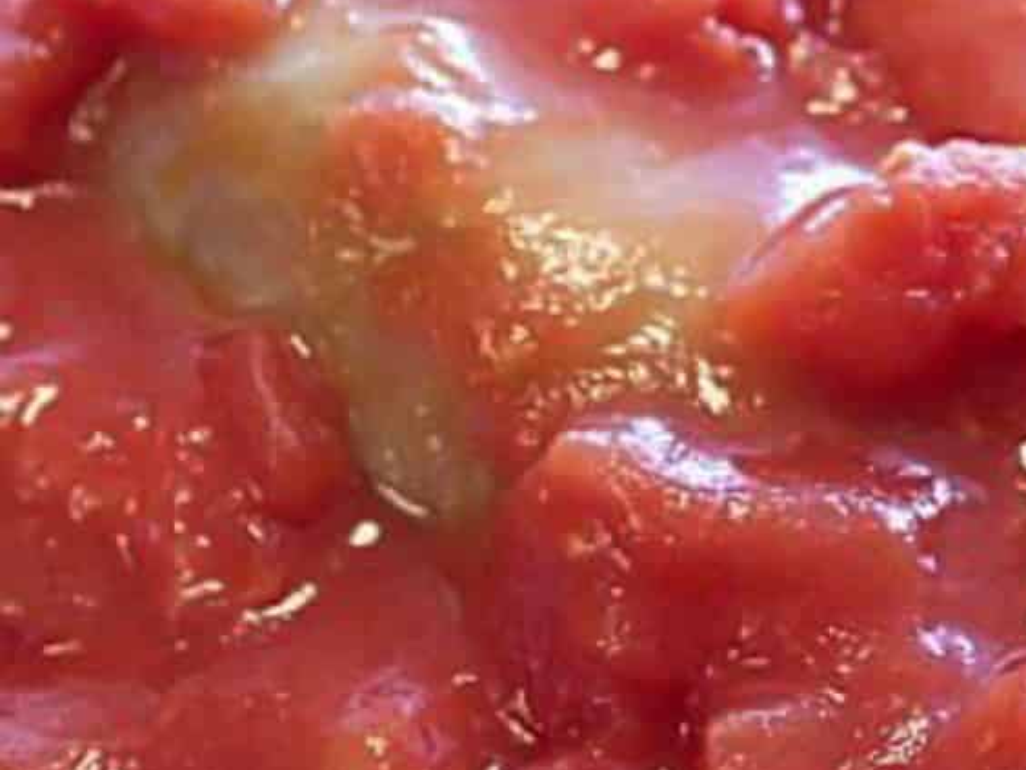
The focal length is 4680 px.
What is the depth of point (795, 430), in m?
0.38
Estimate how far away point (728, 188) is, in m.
0.39
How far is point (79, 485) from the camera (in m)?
0.39
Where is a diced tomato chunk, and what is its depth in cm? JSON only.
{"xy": [684, 565], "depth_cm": 36.6}
